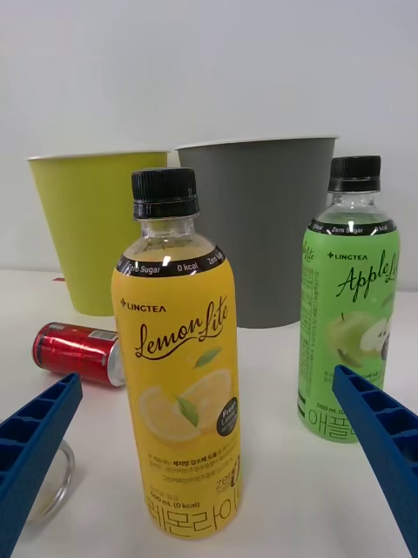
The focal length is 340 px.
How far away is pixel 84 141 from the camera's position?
607mm

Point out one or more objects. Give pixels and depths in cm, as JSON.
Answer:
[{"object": "green bottle", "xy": [349, 323], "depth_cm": 22.4}, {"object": "yellow bottle", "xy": [181, 375], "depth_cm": 15.9}, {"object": "red can", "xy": [78, 351], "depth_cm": 33.7}]

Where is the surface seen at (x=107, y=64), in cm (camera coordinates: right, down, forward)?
(-16.2, -34.7, 54.7)

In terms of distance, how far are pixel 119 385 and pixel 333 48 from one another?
49.9cm

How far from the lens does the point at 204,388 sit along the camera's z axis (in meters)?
0.165

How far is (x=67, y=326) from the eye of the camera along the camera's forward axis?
0.364m

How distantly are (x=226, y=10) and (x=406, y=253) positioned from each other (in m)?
0.436

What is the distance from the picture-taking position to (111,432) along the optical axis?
0.285m

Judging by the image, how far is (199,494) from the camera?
0.185 m

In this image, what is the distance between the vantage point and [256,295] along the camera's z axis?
42.5 cm

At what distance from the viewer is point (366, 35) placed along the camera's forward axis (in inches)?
17.20

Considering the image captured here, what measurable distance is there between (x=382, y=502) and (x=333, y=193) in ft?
0.652

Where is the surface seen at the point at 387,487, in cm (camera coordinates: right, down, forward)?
(5.2, 6.0, 9.8)

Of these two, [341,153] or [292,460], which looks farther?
[341,153]

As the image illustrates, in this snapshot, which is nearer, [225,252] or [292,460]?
[292,460]

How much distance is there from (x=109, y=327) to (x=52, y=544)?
0.955 feet

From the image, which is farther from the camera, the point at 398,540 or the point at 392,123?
the point at 392,123

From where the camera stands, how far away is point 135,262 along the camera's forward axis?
15.3 cm
